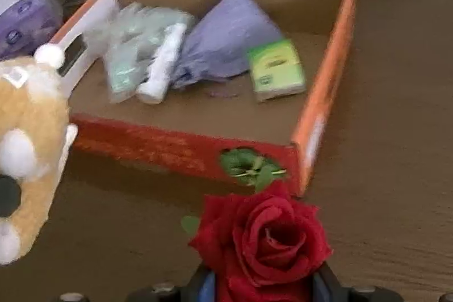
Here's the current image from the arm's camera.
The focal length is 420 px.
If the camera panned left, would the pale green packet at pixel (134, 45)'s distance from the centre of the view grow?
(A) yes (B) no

(B) no

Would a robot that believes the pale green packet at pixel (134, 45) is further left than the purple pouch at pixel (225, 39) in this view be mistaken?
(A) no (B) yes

(A) no

